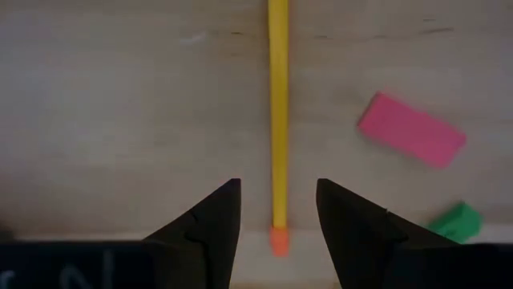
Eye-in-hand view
Turning the picture 90 degrees clockwise into portrait, which half would hold the green eraser at (457, 225), the top or bottom?
Answer: bottom
To blur out the pink eraser at (401, 127) for privacy, which half of the image can stay sharp, left or right?
Answer: left
